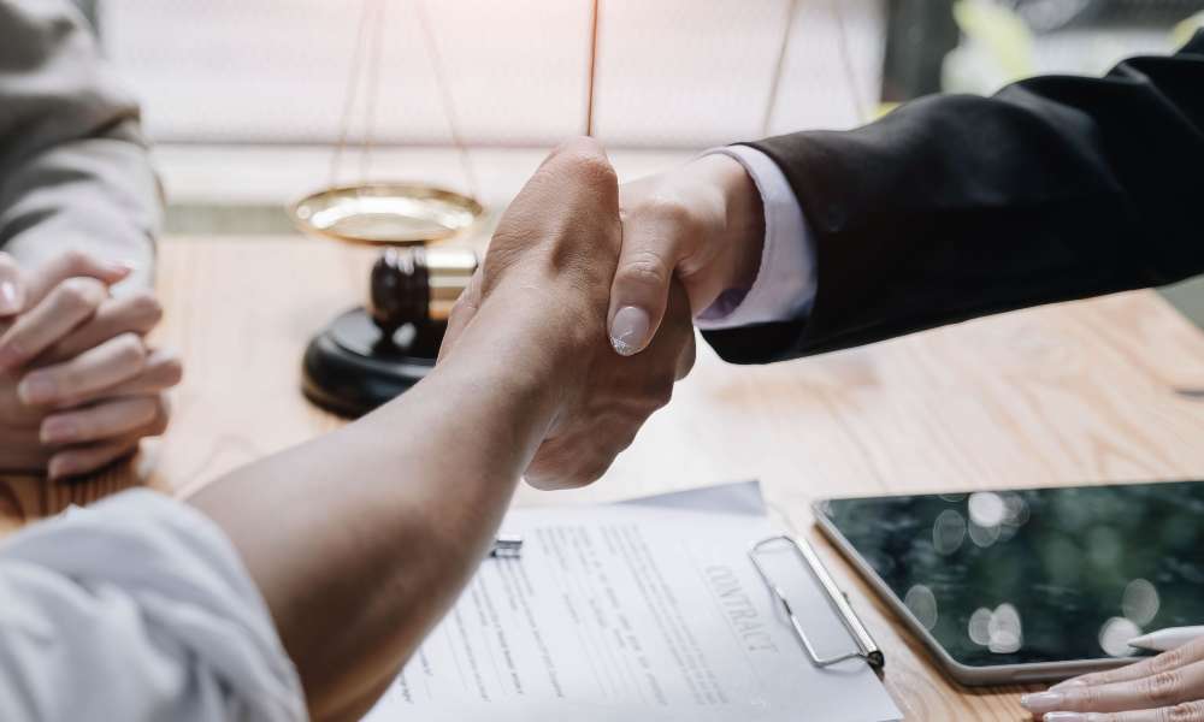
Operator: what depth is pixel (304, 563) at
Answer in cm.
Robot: 65.0 cm
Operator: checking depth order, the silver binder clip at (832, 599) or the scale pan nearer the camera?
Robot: The silver binder clip
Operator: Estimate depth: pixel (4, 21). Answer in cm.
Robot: 115.4 cm
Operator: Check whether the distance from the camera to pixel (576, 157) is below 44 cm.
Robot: No
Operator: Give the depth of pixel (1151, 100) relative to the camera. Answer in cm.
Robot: 101.1 cm
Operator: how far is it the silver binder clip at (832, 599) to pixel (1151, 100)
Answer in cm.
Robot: 33.3 cm
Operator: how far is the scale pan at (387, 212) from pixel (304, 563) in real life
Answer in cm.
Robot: 58.5 cm
